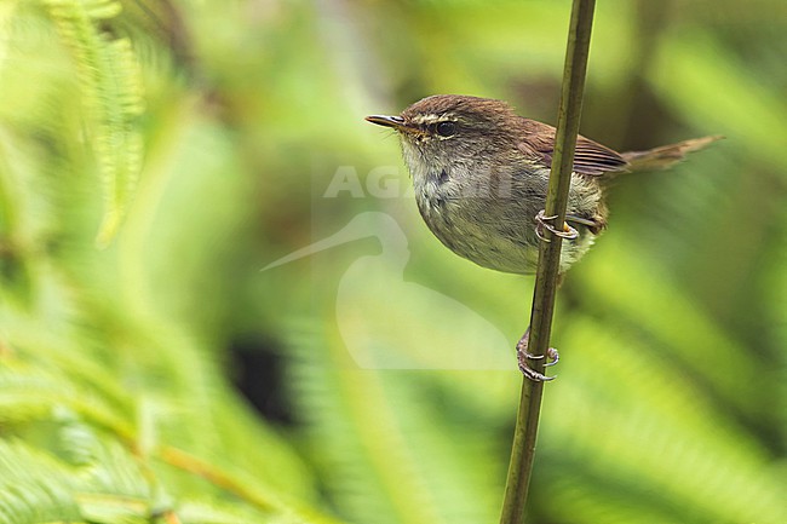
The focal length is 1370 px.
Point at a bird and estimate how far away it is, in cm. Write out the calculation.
Position in the image: (509, 182)
Edges: (366, 119), (714, 140)
Apparent size = √((714 - 366)² + (140 - 119)²) = 349 px
Actual size ≈ 10.5 cm
Depth = focal length · actual size / apparent size = 1370 · 10.5 / 349 = 41.2 cm
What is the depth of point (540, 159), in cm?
41.0
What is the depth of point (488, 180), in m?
0.416
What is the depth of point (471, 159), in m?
0.416
